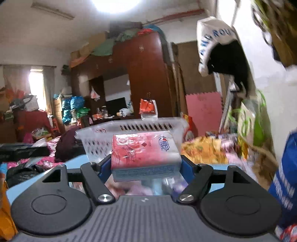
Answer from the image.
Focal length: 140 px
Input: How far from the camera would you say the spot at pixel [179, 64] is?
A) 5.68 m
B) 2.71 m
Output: B
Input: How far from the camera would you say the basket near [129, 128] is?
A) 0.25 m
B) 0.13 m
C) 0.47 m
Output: C
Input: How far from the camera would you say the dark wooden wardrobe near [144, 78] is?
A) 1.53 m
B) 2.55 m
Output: B
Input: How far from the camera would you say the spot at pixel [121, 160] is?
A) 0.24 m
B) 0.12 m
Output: B
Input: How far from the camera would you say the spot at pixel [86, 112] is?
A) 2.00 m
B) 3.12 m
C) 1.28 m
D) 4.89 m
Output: B
